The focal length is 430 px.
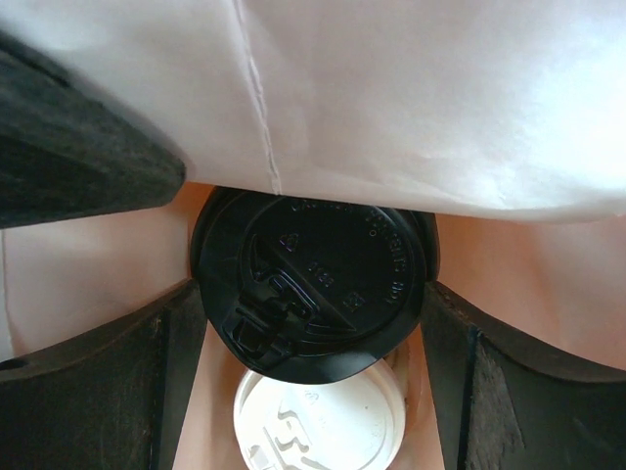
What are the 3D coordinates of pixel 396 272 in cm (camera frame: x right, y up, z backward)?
(2.8, -1.3, -14.0)

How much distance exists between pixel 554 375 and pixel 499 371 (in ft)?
0.055

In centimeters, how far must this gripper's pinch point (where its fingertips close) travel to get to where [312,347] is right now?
2.1

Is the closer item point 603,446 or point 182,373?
point 603,446

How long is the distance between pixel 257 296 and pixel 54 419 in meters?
0.083

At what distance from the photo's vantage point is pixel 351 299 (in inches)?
5.73

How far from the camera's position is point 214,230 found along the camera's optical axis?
0.456 ft

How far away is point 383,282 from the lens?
142 millimetres

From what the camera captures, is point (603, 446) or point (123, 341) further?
point (123, 341)

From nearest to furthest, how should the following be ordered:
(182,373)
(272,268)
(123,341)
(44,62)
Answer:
(44,62)
(123,341)
(182,373)
(272,268)

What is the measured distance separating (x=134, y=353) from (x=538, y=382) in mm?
80

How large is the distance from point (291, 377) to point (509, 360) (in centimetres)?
9.3

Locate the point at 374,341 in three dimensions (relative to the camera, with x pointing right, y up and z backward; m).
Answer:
(0.022, -0.038, -0.149)

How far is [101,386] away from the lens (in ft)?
0.263

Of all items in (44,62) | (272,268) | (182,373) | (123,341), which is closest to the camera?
(44,62)

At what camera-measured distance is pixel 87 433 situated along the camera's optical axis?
0.075m

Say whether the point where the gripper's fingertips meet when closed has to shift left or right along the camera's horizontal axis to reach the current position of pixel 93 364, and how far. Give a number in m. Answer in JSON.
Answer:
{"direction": "left", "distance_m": 0.040}

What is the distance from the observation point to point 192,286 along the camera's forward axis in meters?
0.136

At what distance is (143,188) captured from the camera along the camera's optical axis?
6.1 cm

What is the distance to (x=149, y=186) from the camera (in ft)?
0.201

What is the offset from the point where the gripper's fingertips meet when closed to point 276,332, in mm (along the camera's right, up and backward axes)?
(-13, -15, -1)

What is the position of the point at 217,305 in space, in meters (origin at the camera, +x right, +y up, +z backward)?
(-0.033, -0.024, -0.148)

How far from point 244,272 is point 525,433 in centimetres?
9.8

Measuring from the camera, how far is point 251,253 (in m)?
0.142

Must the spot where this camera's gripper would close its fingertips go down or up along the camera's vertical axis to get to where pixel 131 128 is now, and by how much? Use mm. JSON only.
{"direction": "up", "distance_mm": 32}

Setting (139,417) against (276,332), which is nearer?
(139,417)

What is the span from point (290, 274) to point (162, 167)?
0.292ft
